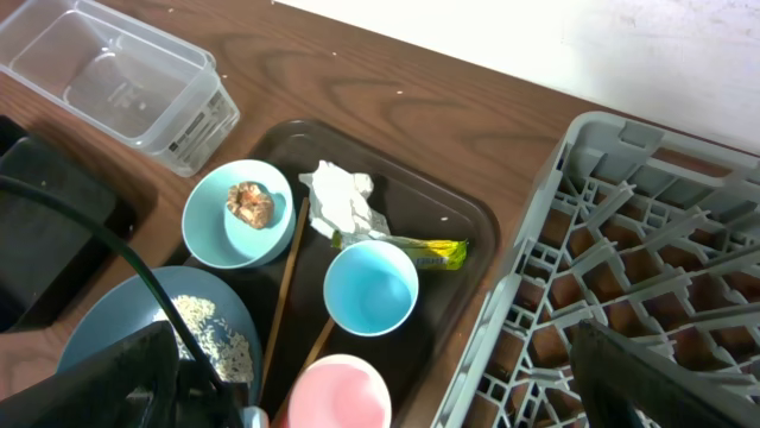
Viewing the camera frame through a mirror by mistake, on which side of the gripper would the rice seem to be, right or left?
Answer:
right
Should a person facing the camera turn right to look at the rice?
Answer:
yes
